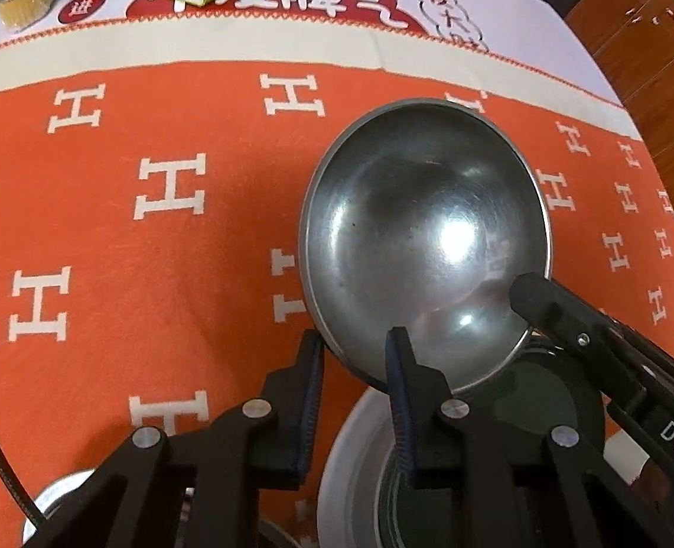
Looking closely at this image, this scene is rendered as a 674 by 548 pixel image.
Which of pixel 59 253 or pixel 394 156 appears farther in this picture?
pixel 59 253

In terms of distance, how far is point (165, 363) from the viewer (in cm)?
18.3

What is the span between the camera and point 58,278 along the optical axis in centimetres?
17.4

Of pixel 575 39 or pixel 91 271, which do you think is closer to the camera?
pixel 91 271

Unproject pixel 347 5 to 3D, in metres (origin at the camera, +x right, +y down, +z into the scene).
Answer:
(0.010, -0.297, 0.323)

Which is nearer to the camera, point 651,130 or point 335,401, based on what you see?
point 335,401

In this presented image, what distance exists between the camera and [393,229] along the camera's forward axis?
14.3 centimetres

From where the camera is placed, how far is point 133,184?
20.5 cm

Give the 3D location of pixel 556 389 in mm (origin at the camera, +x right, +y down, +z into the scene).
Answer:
(141, 78, 196)

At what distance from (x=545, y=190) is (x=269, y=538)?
359mm

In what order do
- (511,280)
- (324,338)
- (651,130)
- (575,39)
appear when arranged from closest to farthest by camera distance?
(324,338)
(511,280)
(575,39)
(651,130)

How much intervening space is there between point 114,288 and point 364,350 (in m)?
0.152

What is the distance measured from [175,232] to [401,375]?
0.554 feet

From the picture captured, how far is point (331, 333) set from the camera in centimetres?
12.2

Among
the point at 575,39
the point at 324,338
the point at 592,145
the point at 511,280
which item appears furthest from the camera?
the point at 575,39

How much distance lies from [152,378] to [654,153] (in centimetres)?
213.1

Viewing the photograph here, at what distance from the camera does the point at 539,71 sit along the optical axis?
0.396 m

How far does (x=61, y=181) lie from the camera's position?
0.620 feet

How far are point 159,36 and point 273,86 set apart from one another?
4.93 inches

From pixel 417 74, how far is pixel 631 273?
334mm

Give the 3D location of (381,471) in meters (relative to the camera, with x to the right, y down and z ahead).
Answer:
(0.022, 0.104, 0.169)

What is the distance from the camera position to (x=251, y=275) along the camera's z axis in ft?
0.694

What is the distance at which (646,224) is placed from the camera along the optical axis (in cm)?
37.1
